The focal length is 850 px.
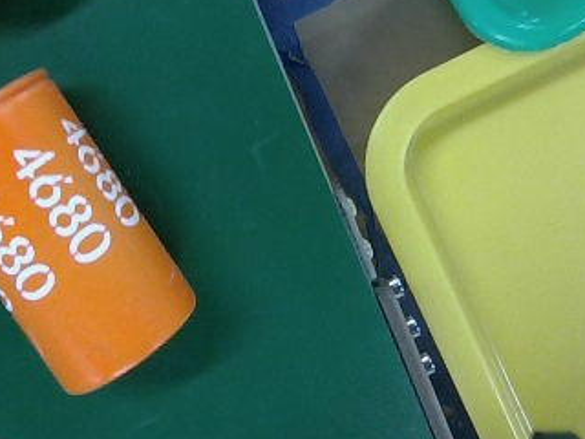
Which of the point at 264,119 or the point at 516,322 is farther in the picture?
the point at 516,322

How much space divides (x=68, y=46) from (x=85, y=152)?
0.039 m

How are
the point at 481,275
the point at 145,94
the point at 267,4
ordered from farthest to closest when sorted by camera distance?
the point at 481,275 > the point at 267,4 > the point at 145,94

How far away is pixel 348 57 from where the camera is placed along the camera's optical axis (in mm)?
329

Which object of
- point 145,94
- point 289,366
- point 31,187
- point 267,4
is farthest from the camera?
point 267,4

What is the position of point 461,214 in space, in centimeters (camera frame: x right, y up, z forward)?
(6.6, 0.2, 34.6)

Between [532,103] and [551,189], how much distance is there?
0.035m

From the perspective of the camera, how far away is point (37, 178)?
21.8cm

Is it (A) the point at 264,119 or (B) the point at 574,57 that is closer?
(A) the point at 264,119

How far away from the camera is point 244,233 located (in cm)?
26.4

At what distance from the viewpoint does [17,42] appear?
0.797 ft

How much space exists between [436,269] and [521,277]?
5.3 cm

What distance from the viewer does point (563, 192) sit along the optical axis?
0.351 metres

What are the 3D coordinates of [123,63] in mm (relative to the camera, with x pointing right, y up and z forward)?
(-50, 47, 248)

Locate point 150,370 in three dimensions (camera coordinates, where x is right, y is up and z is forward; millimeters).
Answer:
(-45, -47, 268)

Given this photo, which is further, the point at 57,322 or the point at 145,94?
the point at 145,94

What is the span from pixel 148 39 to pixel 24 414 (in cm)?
12.3

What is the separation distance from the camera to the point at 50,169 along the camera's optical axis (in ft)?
0.720

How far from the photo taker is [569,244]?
14.00 inches

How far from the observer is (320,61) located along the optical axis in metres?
0.328

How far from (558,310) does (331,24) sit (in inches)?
5.81

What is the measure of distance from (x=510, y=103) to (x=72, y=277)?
195 millimetres

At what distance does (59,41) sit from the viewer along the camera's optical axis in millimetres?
245
